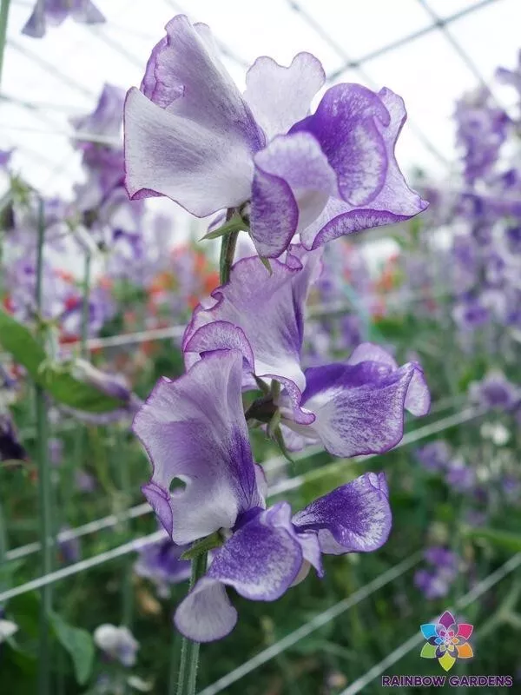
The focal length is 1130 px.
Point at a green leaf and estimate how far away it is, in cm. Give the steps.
Location: (75, 646)
Opposite edges: (57, 613), (89, 675)
Size in pixels = √((89 - 57)² + (675 - 613)²) = 70 px
Physical size ≈ 1.9 cm
Depth = focal length · physical size / size in pixels = 1130 · 1.9 / 70 = 30.7 cm
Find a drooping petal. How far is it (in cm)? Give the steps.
Location: (199, 449)
Opposite edges: (197, 538), (201, 360)
Size in pixels = √((201 - 197)² + (538 - 360)²) = 178 px
Physical size ≈ 3.0 cm
Depth = focal length · physical size / size in pixels = 1130 · 3.0 / 178 = 19.0 cm
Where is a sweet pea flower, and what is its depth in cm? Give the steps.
Location: (265, 145)
Opposite edges: (127, 101), (424, 202)
Size in pixels = √((424 - 127)² + (202 - 101)²) = 314 px
Physical size ≈ 5.2 cm
Depth = focal length · physical size / size in pixels = 1130 · 5.2 / 314 = 18.7 cm
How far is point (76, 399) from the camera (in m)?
0.31
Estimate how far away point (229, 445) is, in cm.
19.3
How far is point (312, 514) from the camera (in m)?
0.20
